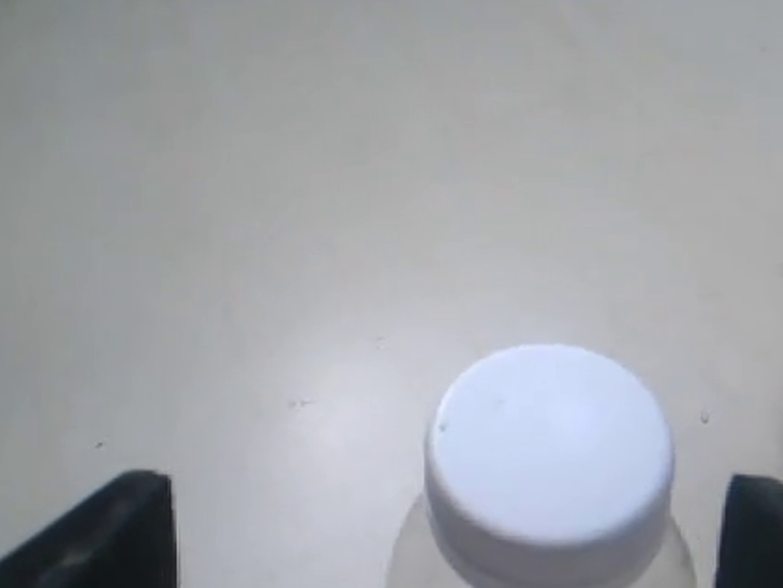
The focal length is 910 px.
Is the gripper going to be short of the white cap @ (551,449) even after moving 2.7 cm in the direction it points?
no
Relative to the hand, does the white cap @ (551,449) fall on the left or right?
right
